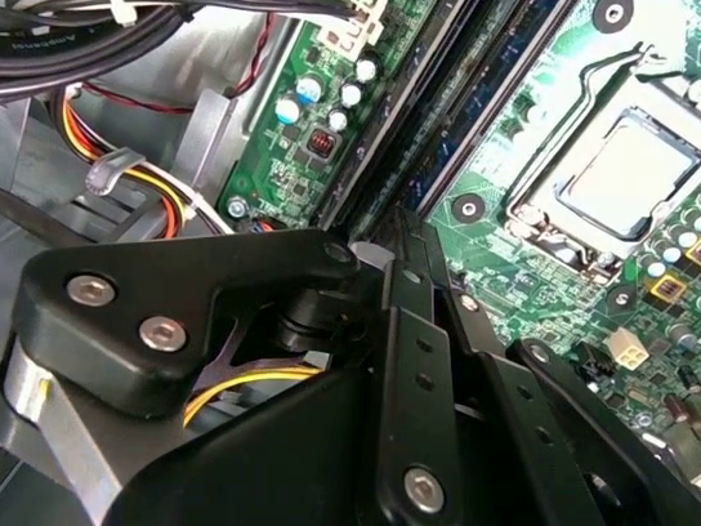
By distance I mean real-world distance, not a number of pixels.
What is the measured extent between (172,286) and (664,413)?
23.7 centimetres

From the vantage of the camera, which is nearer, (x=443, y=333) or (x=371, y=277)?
(x=443, y=333)

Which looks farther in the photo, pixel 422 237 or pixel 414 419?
pixel 422 237

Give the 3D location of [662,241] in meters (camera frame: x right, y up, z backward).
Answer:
(0.116, 0.008, -0.184)

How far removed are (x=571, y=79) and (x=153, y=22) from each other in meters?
0.12

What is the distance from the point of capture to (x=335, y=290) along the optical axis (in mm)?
115

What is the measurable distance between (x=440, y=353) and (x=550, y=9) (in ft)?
0.36

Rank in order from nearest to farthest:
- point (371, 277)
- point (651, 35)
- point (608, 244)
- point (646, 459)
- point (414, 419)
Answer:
point (414, 419) → point (646, 459) → point (371, 277) → point (651, 35) → point (608, 244)

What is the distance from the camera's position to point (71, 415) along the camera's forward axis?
70 mm

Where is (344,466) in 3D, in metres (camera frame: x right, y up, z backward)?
(-0.001, -0.029, -0.071)

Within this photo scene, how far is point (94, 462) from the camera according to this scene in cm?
6.7

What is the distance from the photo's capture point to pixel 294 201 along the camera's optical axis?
19.2cm

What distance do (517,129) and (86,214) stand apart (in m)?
0.17

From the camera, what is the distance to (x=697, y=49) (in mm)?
156

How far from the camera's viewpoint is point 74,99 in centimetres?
19.3

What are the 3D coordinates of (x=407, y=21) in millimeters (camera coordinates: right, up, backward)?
(17, 73, -154)

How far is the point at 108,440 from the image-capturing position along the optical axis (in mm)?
68

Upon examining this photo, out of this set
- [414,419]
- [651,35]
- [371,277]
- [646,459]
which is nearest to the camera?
[414,419]

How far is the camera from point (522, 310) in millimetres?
208

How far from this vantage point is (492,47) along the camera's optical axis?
15.5cm

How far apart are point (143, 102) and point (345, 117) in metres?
0.08

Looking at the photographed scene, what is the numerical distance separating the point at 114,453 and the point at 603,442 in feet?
0.29

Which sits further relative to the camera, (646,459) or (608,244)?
(608,244)
